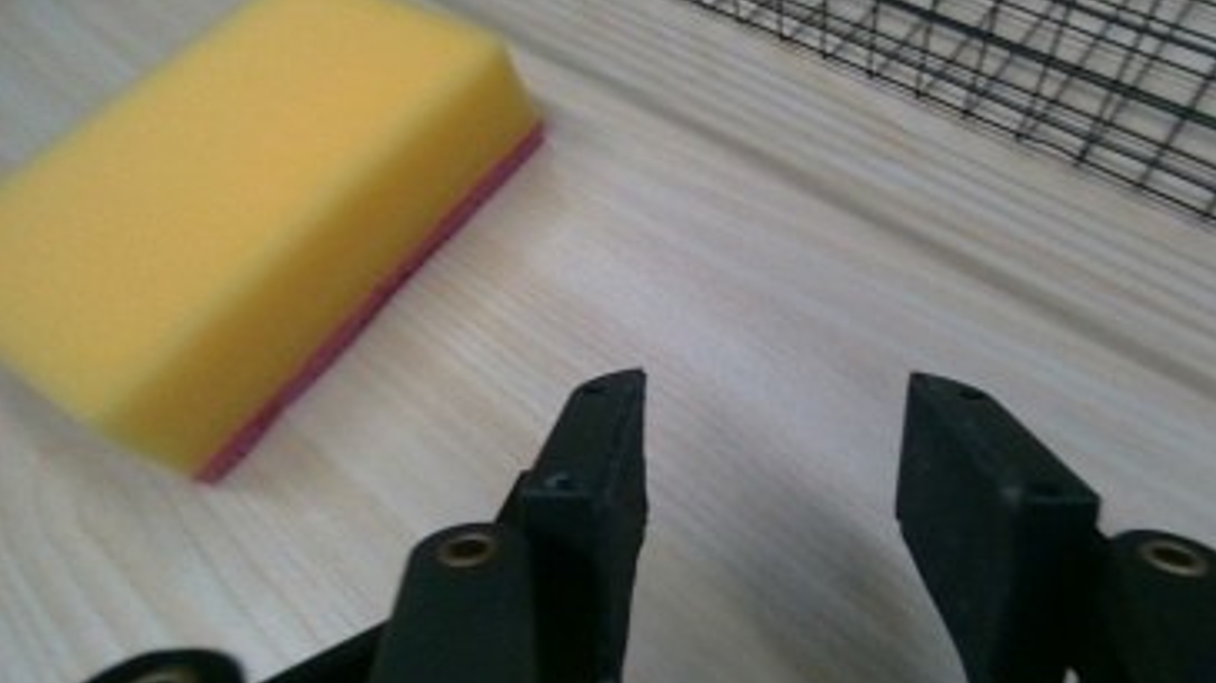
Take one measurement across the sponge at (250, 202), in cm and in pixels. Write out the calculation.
Physical size ≈ 7.2 cm
Edges: (133, 90), (370, 316)
Size in pixels = √((370 − 133)² + (316 − 90)²) = 327 px
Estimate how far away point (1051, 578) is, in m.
0.068
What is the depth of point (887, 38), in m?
0.183
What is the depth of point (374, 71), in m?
0.154
